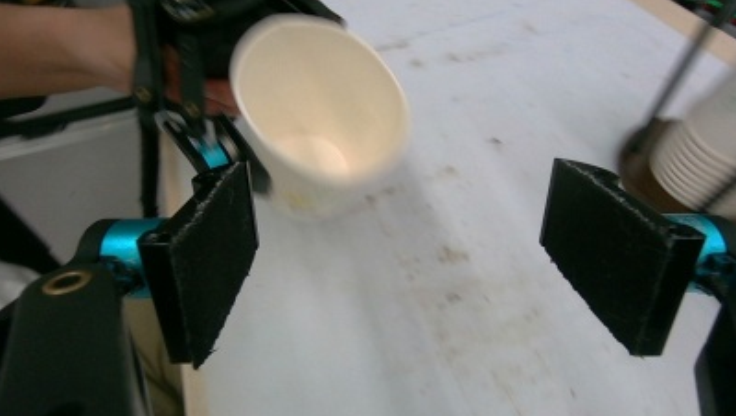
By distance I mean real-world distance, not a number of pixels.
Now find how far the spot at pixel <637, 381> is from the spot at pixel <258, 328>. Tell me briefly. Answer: Close to 22 centimetres.
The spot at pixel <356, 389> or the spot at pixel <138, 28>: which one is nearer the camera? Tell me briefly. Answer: The spot at pixel <138, 28> is closer.
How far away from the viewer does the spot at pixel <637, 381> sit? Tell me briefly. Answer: Estimated at 22 centimetres.
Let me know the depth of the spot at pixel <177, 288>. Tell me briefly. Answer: I'd estimate 7 centimetres.
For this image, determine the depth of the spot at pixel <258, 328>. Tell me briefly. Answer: Somewhere near 26 centimetres.
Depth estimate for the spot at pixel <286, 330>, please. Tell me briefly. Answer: Maybe 25 centimetres.
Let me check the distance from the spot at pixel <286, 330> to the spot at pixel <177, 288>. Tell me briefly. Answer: Around 19 centimetres.
